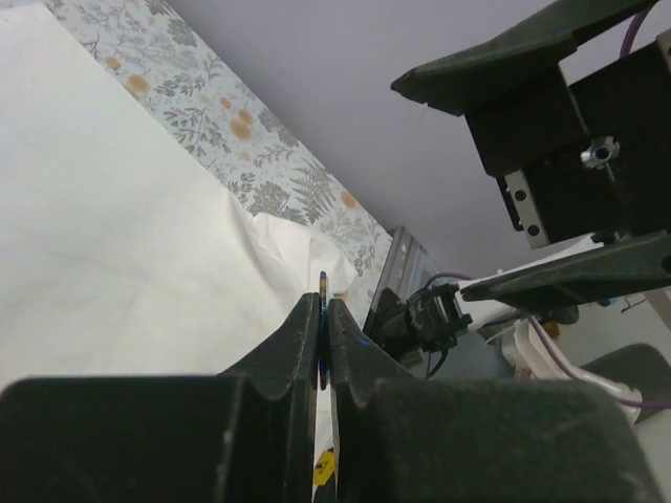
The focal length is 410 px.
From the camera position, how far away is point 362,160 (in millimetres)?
801

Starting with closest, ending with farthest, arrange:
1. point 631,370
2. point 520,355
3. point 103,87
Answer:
point 103,87 → point 520,355 → point 631,370

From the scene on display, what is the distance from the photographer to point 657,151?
18.0 cm

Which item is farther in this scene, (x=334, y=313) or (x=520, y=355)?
(x=520, y=355)

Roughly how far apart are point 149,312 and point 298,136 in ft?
1.633

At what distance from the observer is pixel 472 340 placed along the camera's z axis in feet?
2.817

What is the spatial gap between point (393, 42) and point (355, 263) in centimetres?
36.7

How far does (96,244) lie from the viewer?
41.7 cm

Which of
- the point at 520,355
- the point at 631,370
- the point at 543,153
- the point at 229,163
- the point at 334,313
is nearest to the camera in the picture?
the point at 334,313

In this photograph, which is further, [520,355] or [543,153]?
[520,355]

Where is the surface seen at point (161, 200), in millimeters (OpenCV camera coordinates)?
(-200, -66, 496)

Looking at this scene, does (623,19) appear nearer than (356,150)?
Yes

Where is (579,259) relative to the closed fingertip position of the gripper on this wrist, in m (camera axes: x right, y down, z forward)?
(0.099, -0.016, 0.009)

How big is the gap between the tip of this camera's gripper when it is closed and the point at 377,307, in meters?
0.547

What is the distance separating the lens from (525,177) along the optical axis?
0.710 feet

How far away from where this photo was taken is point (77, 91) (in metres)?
0.488

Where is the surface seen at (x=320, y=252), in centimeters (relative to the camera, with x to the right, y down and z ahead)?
(-1.1, -0.5, 62.9)

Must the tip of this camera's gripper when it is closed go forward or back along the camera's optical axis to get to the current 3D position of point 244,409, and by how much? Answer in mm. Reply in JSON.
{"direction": "back", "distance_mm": 117}

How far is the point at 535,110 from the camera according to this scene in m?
0.203

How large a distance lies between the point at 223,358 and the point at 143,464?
44.6cm

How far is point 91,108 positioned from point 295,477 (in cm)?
55.2

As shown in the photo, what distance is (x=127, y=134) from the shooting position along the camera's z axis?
506mm

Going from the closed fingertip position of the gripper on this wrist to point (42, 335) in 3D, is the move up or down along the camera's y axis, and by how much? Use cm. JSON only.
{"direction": "down", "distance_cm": 5.1}

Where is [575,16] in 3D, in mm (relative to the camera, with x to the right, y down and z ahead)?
(103, -100, 170)

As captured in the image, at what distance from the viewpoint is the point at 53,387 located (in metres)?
0.033

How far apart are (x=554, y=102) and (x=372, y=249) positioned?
0.571 metres

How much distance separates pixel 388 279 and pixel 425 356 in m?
0.150
